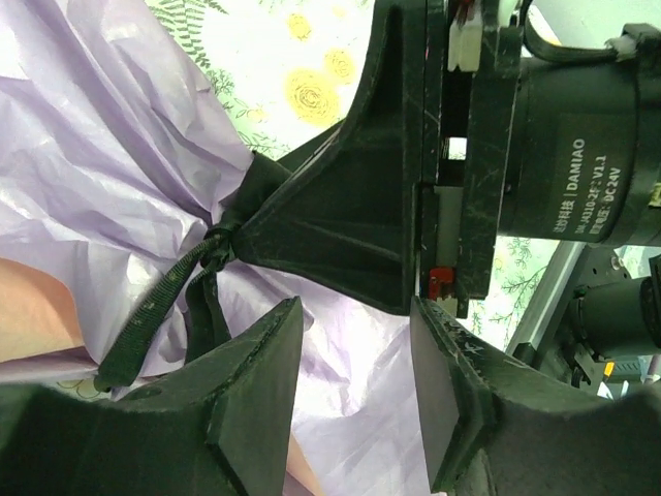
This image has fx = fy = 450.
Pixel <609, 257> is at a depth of forty-two centimetres.
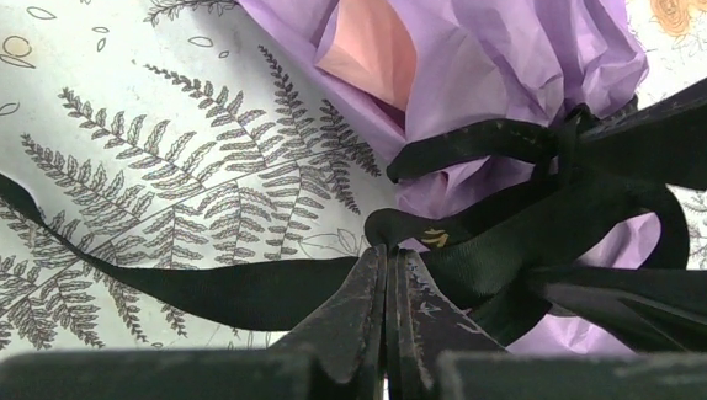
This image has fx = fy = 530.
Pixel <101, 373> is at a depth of three centimetres.
